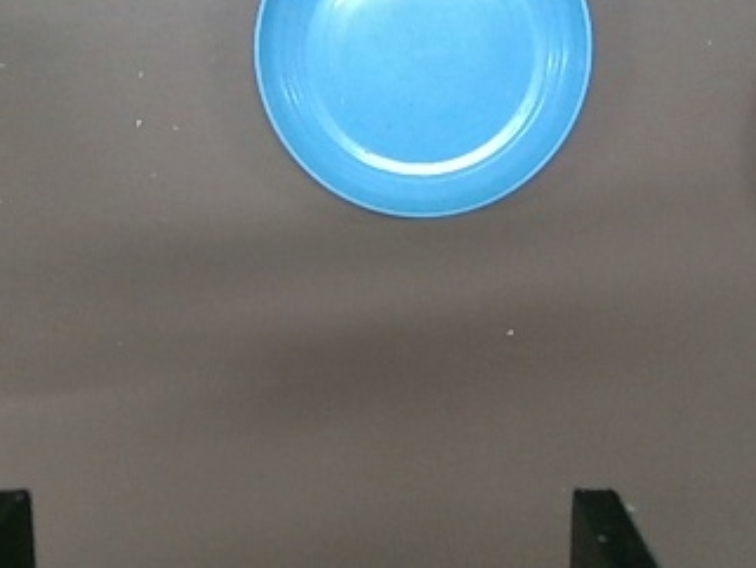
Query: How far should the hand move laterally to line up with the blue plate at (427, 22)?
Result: Looks like 4.8 cm right.
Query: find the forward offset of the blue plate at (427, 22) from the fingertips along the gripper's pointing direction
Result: 40.0 cm along the approach axis.
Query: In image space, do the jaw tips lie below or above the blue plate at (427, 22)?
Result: In the camera image, the jaw tips are below the blue plate at (427, 22).
